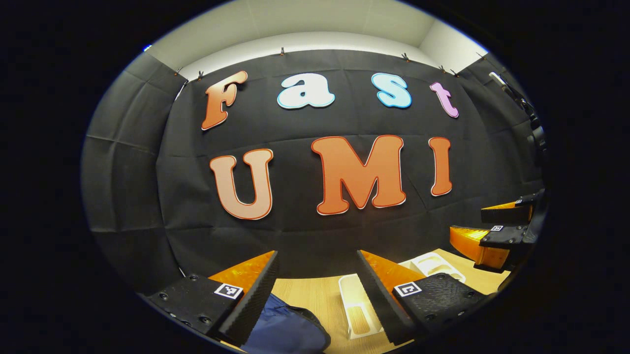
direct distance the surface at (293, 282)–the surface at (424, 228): 0.69m
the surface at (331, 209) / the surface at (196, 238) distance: 0.70m
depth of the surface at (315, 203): 0.59m
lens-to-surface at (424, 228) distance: 0.57m
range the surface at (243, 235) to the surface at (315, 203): 0.38m
